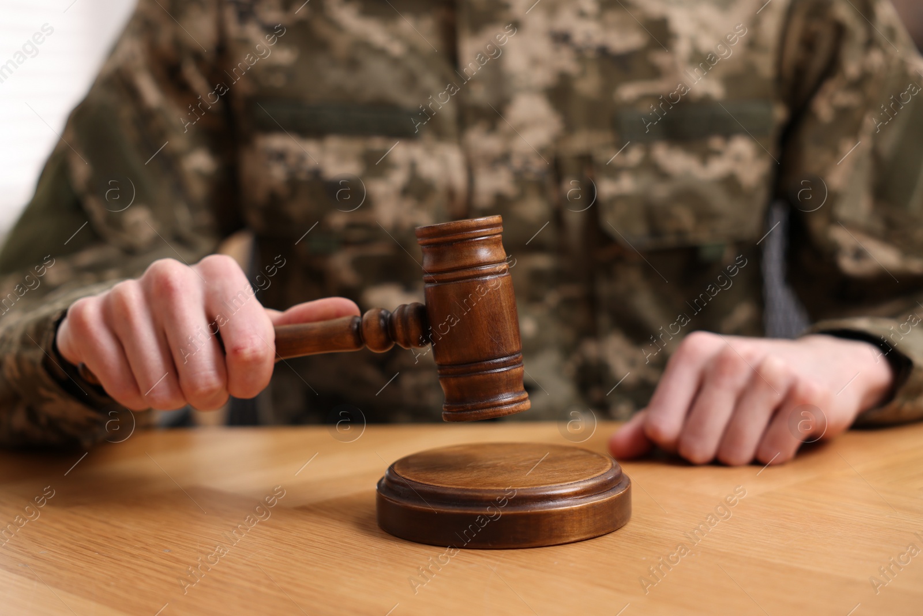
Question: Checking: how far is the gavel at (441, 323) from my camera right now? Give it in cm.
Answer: Around 46.8cm.

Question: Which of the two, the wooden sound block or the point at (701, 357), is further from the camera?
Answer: The point at (701, 357).

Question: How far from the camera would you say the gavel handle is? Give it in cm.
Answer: Around 48.4cm.

